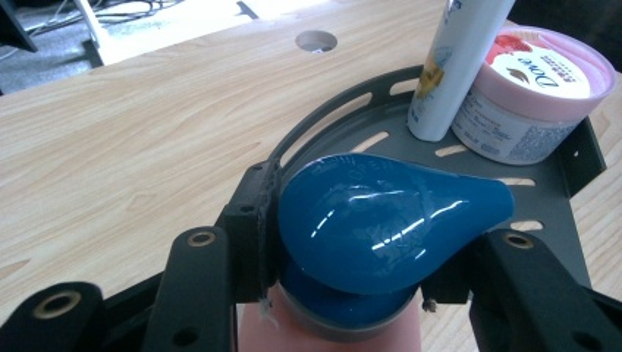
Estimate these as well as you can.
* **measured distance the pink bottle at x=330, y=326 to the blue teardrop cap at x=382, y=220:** 3.1 cm
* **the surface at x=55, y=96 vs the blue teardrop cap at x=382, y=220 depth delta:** 23.2 cm
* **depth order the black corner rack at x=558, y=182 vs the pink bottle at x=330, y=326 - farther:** the black corner rack
